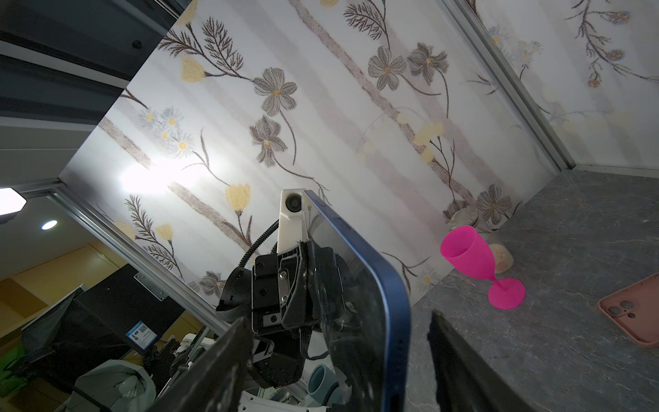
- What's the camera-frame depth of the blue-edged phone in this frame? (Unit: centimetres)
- 7.9 cm
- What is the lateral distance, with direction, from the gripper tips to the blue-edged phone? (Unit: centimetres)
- right by 0.9 cm
